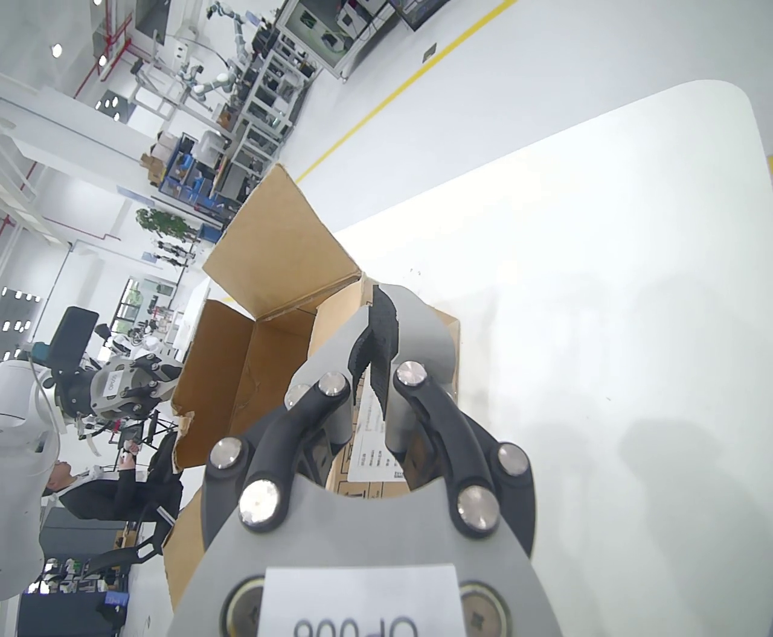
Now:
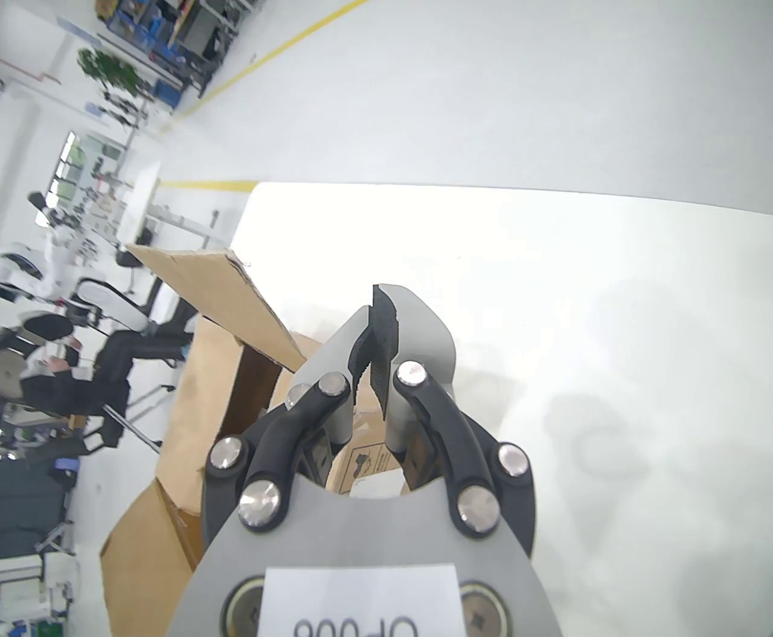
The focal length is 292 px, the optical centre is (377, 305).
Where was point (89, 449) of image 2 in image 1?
[141, 557]
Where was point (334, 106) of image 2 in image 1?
[344, 208]
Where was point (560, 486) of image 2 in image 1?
[548, 335]
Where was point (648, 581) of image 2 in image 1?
[646, 370]
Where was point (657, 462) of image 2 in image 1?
[608, 279]
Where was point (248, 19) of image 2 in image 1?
[269, 167]
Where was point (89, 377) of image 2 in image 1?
[144, 479]
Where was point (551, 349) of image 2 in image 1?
[511, 250]
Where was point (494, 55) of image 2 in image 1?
[459, 136]
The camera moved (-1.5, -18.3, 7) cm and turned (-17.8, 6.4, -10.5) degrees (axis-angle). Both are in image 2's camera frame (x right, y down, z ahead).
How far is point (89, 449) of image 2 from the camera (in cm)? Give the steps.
Match in image 1: (141, 557)
Lens distortion: too large to triangulate
Depth by eye ≈ 168.6 cm
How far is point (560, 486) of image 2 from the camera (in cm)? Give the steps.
Match in image 1: (548, 335)
Lens distortion: too large to triangulate
Depth by eye ≈ 22.7 cm
